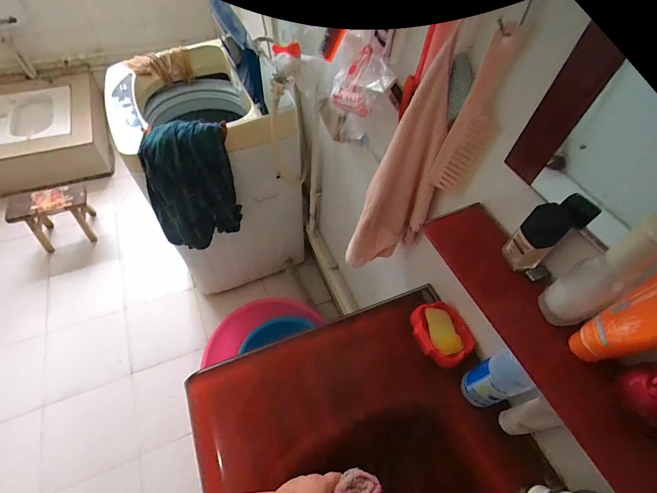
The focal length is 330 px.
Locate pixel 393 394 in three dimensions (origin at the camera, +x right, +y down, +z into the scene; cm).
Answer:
(12.5, 28.6, 63.7)

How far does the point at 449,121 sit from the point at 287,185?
0.762 metres

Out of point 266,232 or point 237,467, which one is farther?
point 266,232

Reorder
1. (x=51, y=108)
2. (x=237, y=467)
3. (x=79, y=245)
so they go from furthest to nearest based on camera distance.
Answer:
(x=51, y=108)
(x=79, y=245)
(x=237, y=467)

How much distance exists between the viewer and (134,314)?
1.555m

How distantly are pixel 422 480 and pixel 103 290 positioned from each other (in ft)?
5.405

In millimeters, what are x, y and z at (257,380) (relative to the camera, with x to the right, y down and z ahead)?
(-130, 245, 605)

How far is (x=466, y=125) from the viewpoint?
46.5cm

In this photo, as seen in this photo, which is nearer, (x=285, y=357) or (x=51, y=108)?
(x=285, y=357)

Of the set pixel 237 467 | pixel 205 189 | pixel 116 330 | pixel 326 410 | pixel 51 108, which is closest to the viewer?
pixel 237 467

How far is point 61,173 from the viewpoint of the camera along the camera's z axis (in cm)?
195.5

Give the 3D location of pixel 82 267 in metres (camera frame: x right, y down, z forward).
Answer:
(-1.254, 0.107, 1.683)

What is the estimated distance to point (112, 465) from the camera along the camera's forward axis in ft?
3.912

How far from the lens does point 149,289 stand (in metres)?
1.620

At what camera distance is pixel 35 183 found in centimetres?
196.6

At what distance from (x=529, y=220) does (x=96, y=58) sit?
2.767 metres

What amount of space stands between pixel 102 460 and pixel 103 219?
120.5cm

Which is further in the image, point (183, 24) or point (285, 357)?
point (183, 24)

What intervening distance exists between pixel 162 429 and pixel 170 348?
0.324 m

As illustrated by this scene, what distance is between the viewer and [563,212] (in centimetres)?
37.8

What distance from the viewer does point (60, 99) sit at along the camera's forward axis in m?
2.046

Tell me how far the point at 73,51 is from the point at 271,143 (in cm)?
204.3

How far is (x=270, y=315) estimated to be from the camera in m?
1.376
